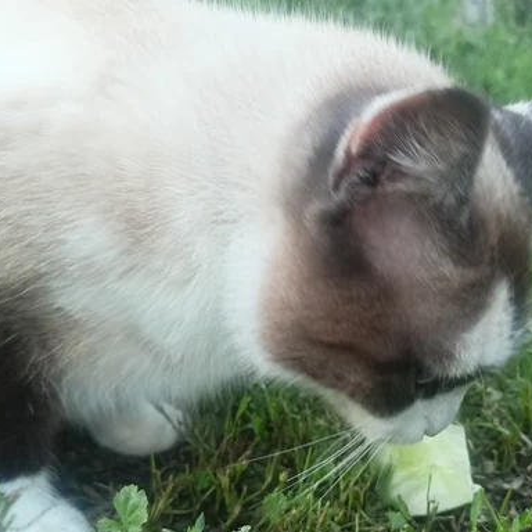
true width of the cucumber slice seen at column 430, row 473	2.8 centimeters.
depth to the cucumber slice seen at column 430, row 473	42.1 centimeters.
